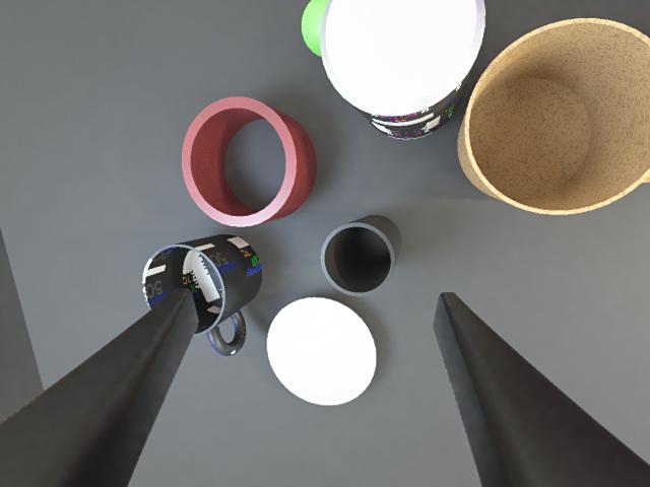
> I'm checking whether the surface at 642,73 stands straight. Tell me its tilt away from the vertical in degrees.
1
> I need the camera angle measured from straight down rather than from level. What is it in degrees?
18
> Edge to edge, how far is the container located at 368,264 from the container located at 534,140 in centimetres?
5.8
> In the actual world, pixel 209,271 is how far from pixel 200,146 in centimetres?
11.2
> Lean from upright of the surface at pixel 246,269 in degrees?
1
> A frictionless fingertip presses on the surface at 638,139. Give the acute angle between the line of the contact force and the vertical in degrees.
89
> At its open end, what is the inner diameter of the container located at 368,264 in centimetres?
4.0
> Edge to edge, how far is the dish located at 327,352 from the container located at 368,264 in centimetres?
3.2
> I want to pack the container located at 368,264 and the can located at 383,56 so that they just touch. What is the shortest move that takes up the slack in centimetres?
5.7
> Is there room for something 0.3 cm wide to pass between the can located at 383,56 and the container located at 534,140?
yes
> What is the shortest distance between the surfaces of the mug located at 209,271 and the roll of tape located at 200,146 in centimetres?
2.1
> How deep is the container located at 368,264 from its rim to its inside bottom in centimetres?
7.4
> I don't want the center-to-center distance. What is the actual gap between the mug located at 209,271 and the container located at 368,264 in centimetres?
8.0
